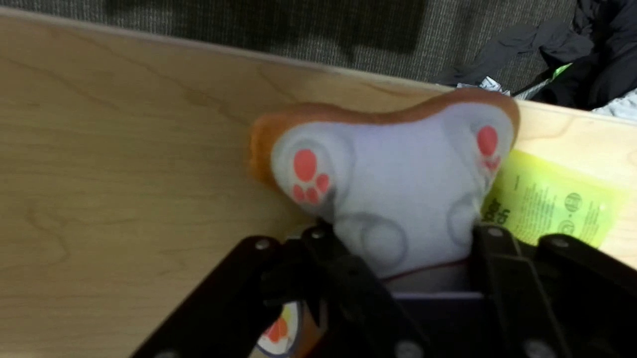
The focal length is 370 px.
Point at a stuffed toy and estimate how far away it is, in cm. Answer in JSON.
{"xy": [398, 168], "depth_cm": 12.8}
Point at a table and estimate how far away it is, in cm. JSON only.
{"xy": [124, 174], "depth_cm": 14.6}
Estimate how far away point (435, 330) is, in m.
0.085
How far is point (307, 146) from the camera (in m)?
0.126
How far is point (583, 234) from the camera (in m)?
0.184
